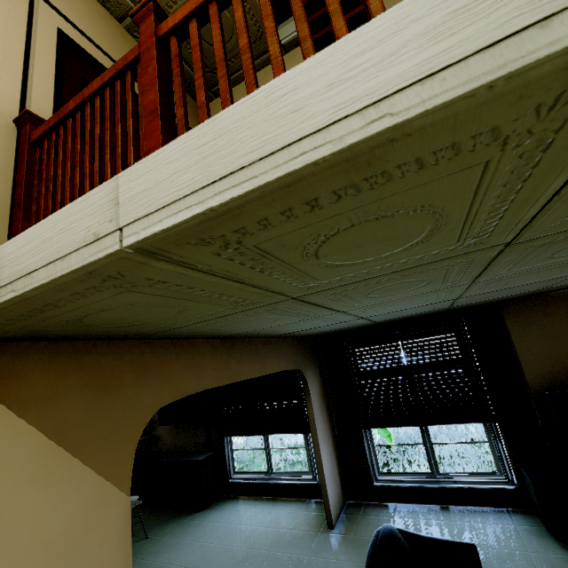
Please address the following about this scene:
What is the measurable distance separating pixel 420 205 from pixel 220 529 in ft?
19.4

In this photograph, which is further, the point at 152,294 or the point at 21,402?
the point at 21,402

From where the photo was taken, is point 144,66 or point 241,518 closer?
point 144,66

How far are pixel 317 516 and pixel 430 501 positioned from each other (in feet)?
5.81

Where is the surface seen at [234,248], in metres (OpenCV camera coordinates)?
(-0.14, -0.10, 0.78)

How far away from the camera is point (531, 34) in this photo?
0.37 meters

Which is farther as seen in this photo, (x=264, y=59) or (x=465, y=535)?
(x=465, y=535)

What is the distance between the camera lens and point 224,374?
2.84 m

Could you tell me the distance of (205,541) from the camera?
438 cm

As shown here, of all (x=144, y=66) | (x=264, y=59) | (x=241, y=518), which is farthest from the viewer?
(x=241, y=518)

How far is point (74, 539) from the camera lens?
1.47m

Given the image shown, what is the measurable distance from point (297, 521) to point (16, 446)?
4586 mm

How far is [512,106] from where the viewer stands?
43cm

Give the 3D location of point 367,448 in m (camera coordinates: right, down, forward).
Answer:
(1.43, 2.80, 4.84)

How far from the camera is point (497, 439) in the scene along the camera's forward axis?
4117 millimetres

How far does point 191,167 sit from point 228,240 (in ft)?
0.64

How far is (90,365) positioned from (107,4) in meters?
3.16

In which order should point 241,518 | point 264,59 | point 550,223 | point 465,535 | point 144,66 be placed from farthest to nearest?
point 241,518 → point 465,535 → point 264,59 → point 144,66 → point 550,223

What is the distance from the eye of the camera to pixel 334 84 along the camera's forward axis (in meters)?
0.48

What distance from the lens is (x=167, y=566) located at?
395 centimetres

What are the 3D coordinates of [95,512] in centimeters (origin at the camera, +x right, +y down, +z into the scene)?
(-105, 127, 158)

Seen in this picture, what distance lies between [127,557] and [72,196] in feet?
6.72

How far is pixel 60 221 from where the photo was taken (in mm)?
803
